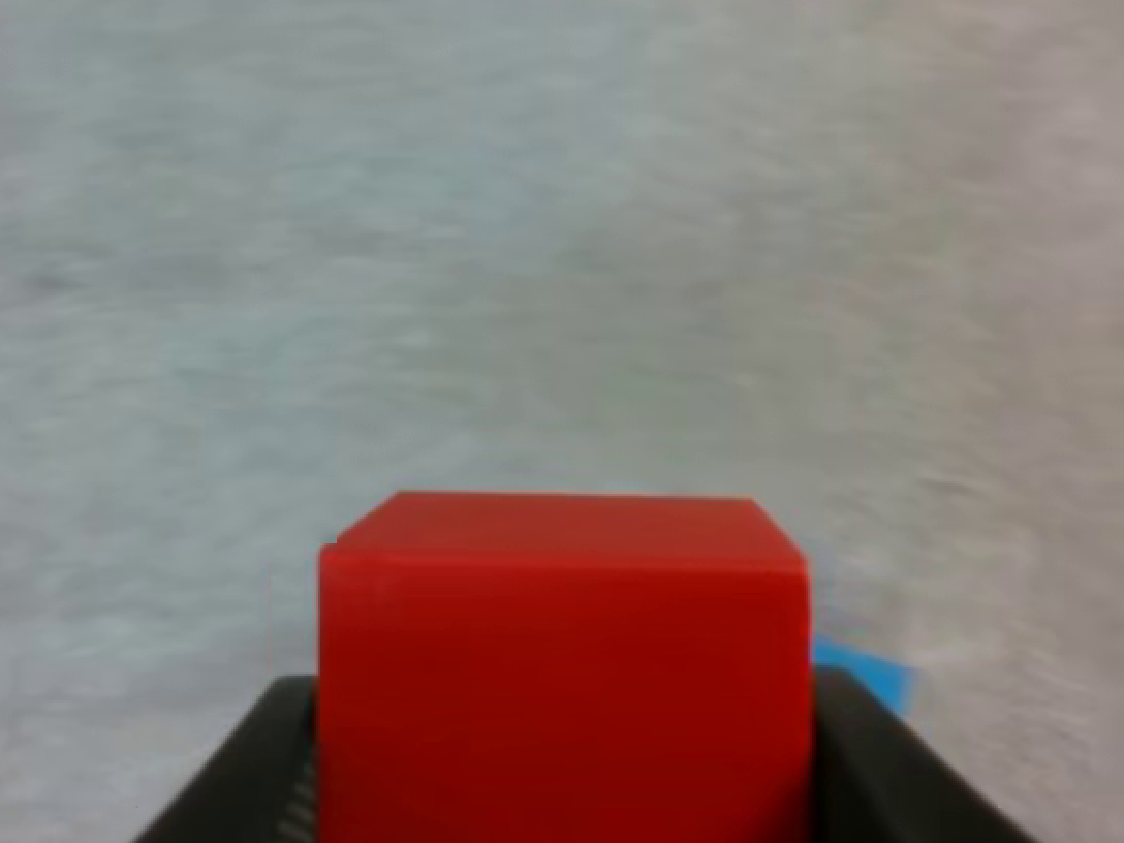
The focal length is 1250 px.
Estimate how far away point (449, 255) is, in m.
0.336
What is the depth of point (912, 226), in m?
0.340
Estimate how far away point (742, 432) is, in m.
0.334
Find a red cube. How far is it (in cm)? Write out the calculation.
Pixel: (563, 678)
Edge pixels: (319, 683), (808, 683)
Span in the image = 808 - 319 = 489 px
Physical span: about 3.9 cm
Distance = focal length * physical span / span in the image = 1250 * 3.9 / 489 = 10.0 cm
